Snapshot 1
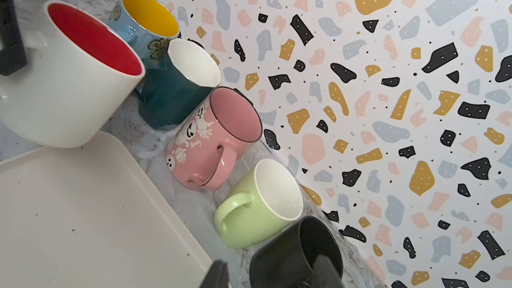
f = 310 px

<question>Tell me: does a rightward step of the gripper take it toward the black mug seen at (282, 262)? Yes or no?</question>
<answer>yes</answer>
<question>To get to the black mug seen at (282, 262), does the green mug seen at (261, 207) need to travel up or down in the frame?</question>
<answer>down</answer>
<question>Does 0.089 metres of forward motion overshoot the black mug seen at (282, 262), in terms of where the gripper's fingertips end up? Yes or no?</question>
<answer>no</answer>
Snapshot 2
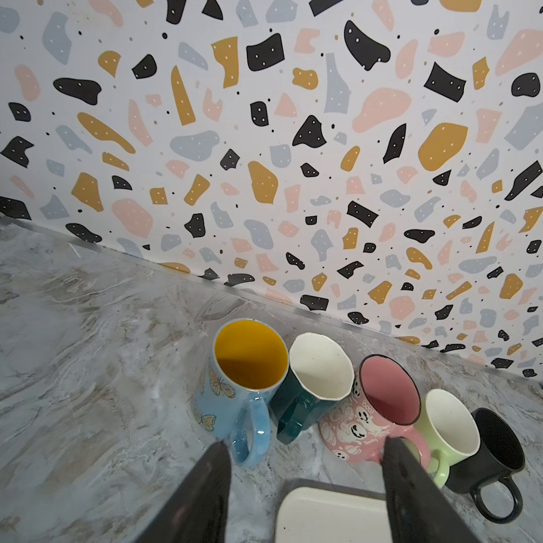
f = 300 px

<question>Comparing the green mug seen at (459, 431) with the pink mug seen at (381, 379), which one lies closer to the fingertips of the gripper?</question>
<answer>the pink mug</answer>
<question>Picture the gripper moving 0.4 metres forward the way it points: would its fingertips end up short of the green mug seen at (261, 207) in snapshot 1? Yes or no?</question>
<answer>no</answer>
